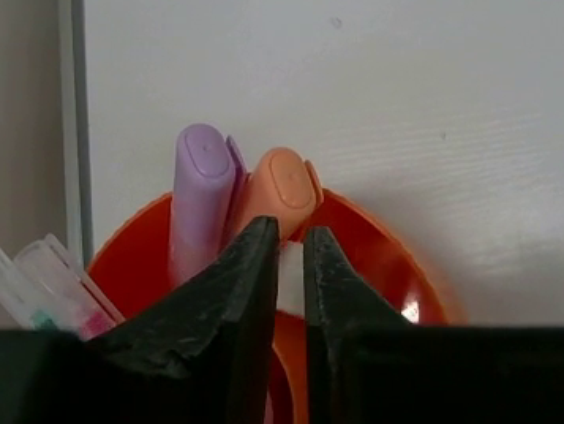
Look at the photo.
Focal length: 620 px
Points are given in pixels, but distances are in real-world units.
Report the point-to-point distance between the spot at (24, 37) and the spot at (119, 15).
Answer: 9.0 centimeters
Taking depth into account, what's the distance between the spot at (300, 214) and the spot at (324, 296)?
Answer: 8.6 centimeters
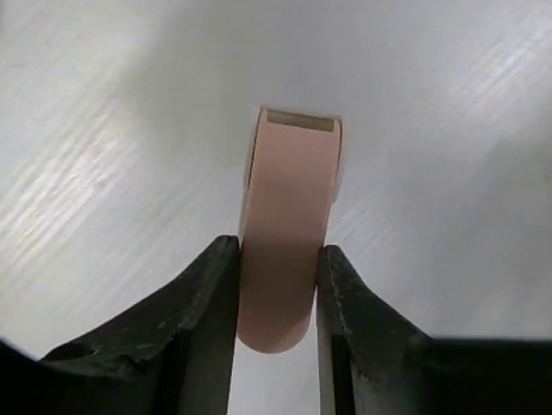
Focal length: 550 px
Report the point-to-point distance between the spot at (474, 270) and the spot at (172, 131).
Answer: 16.0 centimeters
Taking depth into account, what's the distance between the spot at (316, 404) and the spot at (145, 107)?
Answer: 16.7 centimeters
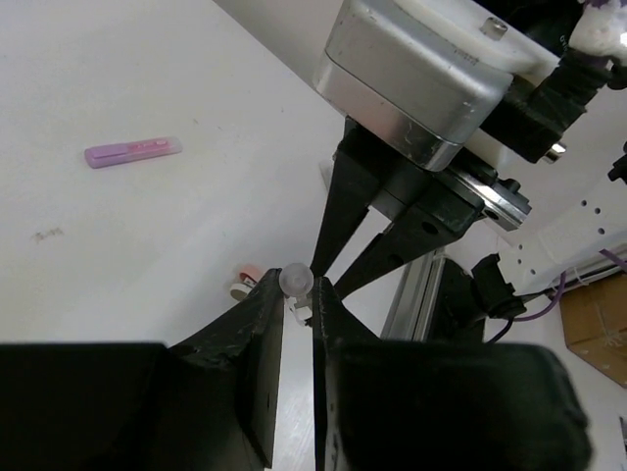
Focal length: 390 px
Report the point-to-point distance between the spot at (302, 231) and the spot at (123, 136).
Answer: 26.6 centimeters
Taking depth into account, what's the distance between the spot at (24, 158) and the spot at (88, 58)?
Answer: 19.4 centimeters
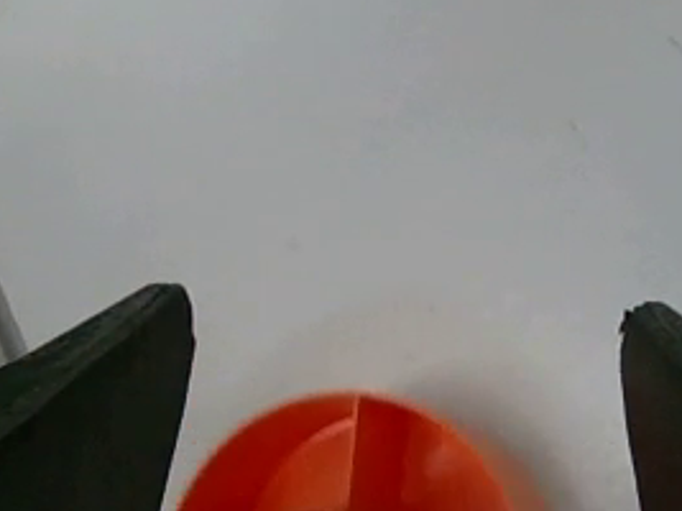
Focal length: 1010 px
Report the point-to-point distance between the spot at (486, 108) and the spot at (346, 6).
Answer: 10.2 centimeters
Taking depth into account, what's the distance between the spot at (461, 118) and the spot at (379, 90)?
Answer: 4.8 centimeters
